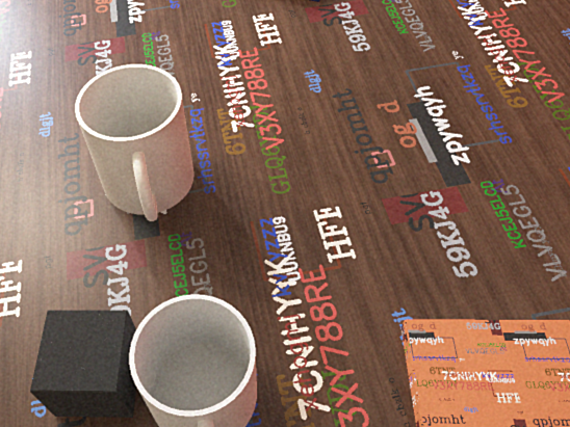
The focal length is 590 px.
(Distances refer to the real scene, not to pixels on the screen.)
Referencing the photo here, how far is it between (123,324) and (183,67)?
336mm

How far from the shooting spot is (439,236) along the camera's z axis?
0.521 meters

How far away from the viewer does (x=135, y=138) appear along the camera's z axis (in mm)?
443

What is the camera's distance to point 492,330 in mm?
457

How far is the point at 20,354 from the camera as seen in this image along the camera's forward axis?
44.6 cm

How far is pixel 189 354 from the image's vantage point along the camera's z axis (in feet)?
1.470

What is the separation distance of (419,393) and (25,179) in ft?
1.301

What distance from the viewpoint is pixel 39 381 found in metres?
0.376

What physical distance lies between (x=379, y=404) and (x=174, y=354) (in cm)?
15.5

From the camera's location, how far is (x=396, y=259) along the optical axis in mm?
507

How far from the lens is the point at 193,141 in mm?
576

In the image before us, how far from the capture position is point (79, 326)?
399 millimetres

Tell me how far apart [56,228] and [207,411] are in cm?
25.2

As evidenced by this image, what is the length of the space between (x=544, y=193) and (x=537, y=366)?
0.172 meters

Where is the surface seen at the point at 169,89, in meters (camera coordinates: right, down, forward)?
(-0.100, -0.107, 0.497)

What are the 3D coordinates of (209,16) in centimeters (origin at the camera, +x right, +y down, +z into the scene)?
(-9.0, -23.5, 68.8)

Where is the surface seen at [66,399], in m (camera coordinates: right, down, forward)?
(-0.148, 0.127, 0.387)
